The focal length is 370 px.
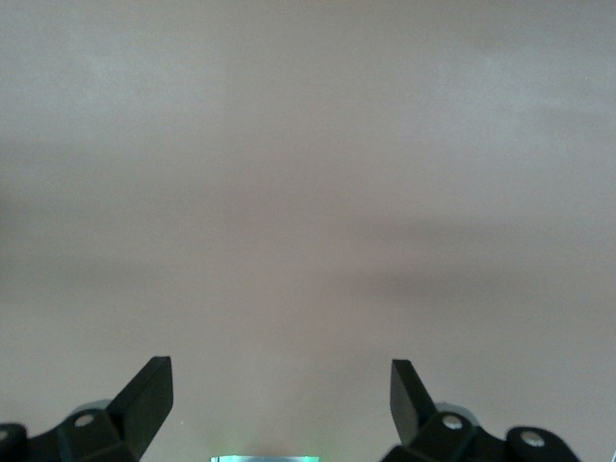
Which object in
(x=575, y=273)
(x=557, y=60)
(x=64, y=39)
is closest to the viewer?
(x=64, y=39)

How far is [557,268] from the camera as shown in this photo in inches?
23.79

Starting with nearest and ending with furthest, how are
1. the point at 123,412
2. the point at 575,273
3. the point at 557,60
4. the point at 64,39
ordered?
the point at 123,412 → the point at 64,39 → the point at 557,60 → the point at 575,273

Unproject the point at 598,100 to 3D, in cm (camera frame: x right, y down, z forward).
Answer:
(42.0, -19.3, 53.8)

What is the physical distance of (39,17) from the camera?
1.536 ft

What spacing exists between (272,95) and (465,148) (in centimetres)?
28.8

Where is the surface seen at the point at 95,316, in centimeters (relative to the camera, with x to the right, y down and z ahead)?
(-33.4, 13.0, 57.5)

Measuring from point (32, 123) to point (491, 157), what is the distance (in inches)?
25.50

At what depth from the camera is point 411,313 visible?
0.608m

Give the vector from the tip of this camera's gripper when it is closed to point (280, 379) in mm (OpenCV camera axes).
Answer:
(-40, 188, 462)

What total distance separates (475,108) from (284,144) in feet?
0.917

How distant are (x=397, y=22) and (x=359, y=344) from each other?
0.483m

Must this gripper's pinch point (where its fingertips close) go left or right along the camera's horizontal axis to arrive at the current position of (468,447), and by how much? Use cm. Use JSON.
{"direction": "right", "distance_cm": 5.2}

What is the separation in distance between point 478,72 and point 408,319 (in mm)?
385

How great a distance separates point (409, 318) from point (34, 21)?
0.670 metres

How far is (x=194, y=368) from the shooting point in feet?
1.998

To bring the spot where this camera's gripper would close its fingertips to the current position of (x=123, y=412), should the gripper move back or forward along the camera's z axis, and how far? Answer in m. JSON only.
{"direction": "back", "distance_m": 0.051}

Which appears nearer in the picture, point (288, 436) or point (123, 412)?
point (123, 412)

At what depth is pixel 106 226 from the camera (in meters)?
0.540

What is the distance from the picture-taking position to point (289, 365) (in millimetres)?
619

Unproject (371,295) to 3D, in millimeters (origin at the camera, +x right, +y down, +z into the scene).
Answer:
(97, 100, 595)

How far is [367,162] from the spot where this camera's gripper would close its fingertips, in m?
0.421

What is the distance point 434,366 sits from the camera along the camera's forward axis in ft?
2.091

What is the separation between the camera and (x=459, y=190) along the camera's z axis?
560 mm

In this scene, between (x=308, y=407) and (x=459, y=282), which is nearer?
(x=459, y=282)

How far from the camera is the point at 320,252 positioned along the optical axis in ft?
1.875
